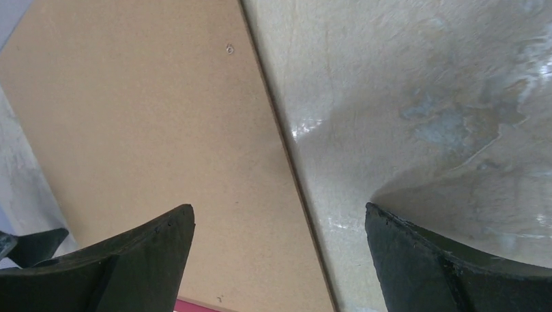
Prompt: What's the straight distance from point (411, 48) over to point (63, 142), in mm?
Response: approx. 362 mm

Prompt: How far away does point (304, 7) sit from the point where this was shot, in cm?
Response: approx. 13.3 cm

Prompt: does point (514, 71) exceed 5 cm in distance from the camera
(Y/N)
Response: Y

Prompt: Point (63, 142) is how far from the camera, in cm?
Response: approx. 33.1 cm

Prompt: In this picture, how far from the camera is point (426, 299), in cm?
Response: approx. 8.4 cm

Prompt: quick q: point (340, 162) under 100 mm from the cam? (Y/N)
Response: N

